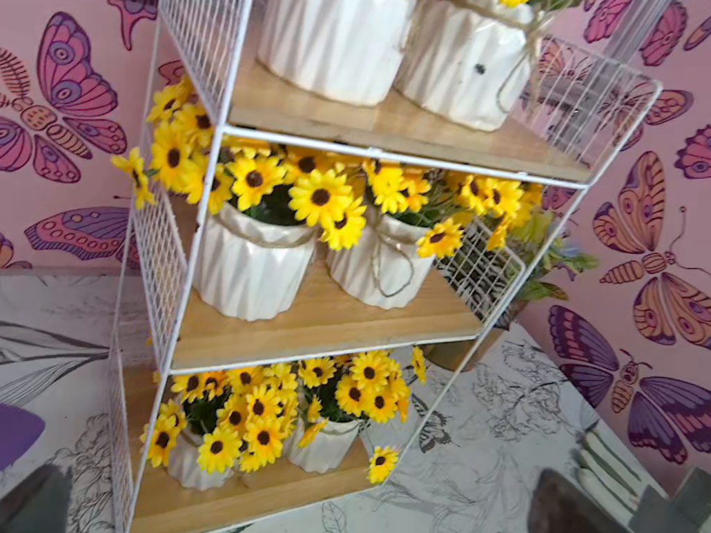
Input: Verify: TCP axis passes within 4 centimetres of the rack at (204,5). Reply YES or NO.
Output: NO
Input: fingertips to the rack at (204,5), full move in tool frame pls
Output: left 5.3 centimetres; up 7.6 centimetres; forward 22.3 centimetres
